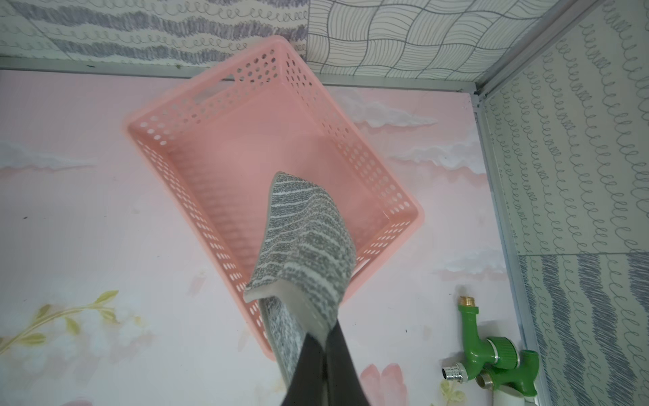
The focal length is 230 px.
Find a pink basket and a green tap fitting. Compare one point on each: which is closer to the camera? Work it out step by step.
Pink basket: pixel (224, 133), depth ≈ 38.4 cm
Green tap fitting: pixel (519, 378), depth ≈ 32.8 cm
Compare the depths: 32.8 < 38.4
Closer: green tap fitting
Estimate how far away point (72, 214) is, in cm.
33.5
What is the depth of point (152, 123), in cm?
30.9
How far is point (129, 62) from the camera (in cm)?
41.8
